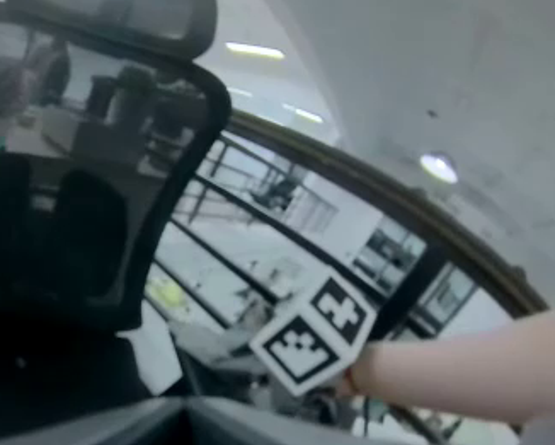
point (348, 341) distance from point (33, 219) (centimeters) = 45.6
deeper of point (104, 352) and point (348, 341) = point (104, 352)
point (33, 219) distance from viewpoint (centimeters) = 28.2
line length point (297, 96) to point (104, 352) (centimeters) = 556.6
